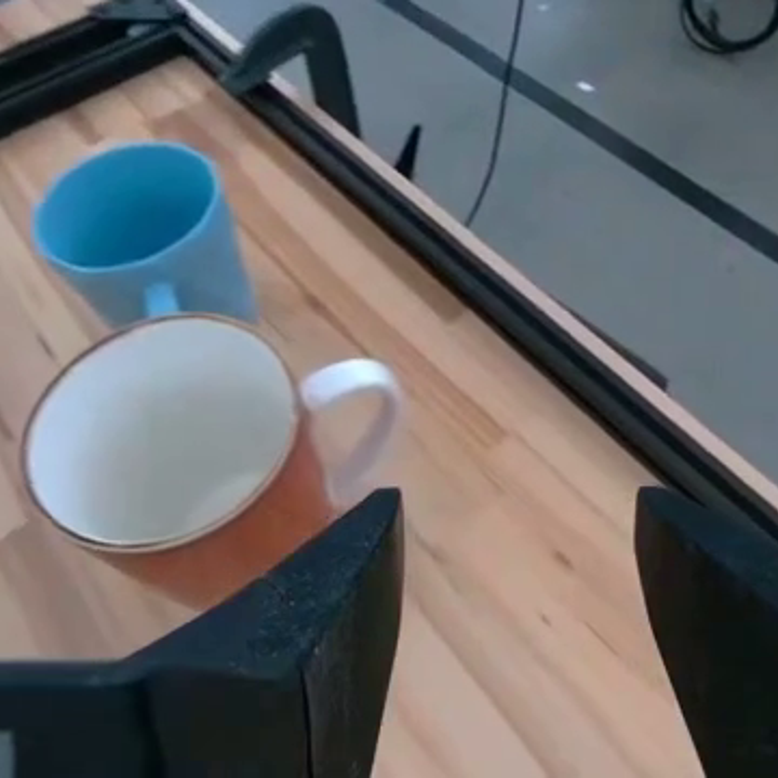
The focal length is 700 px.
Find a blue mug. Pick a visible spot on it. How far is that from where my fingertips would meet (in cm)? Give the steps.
Where the fingertips would meet: pixel (536, 512), depth ≈ 10.9 cm
Blue mug: pixel (132, 215), depth ≈ 37.6 cm
Forward = object depth − fingertip depth = 37.6 − 10.9 = 26.7 cm
Right of the fingertips ≈ -19.1 cm
Down from the fingertips ≈ -11.4 cm
Total distance = √(forward² + right² + down²) = √(26.7² + (-19.1)² + (-11.4)²) = 34.8 cm
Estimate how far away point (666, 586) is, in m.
0.09
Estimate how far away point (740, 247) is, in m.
1.61
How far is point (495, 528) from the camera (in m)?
0.34
